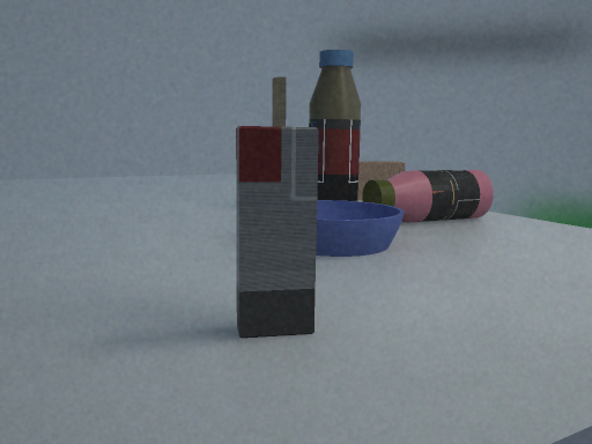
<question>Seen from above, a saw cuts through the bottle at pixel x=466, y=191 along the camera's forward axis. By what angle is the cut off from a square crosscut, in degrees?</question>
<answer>24</answer>
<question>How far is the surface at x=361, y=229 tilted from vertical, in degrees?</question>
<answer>17</answer>
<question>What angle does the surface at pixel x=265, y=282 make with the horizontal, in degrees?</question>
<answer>90</answer>
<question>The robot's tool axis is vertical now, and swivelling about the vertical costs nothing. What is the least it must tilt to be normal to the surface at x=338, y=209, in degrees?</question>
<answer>72</answer>
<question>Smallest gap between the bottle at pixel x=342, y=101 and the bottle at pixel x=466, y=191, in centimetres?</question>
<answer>2.0</answer>
